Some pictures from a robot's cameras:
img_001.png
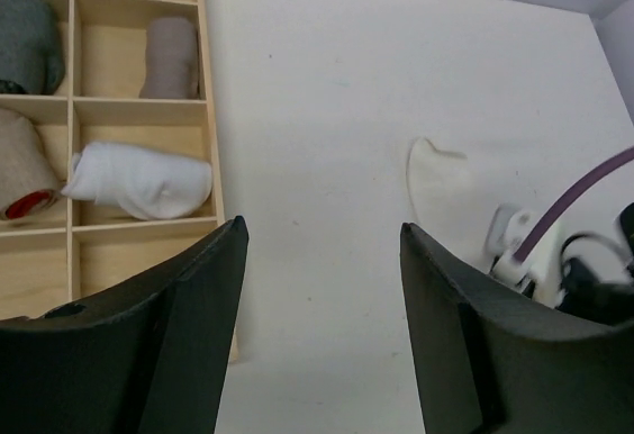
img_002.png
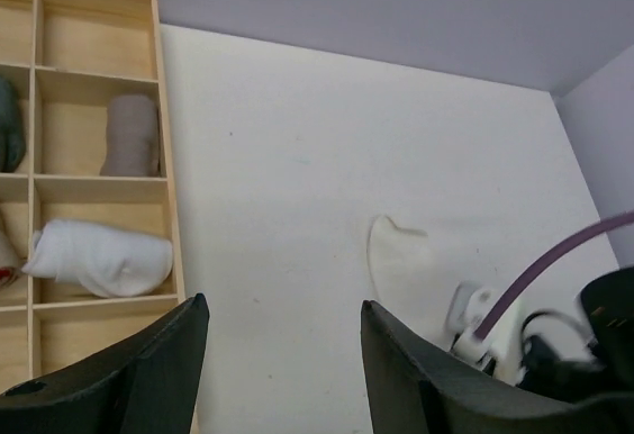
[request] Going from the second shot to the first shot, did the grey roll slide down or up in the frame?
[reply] Up.
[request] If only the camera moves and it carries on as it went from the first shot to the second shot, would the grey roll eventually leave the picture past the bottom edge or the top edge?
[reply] The bottom edge.
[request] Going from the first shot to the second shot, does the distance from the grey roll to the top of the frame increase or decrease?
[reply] Increase.
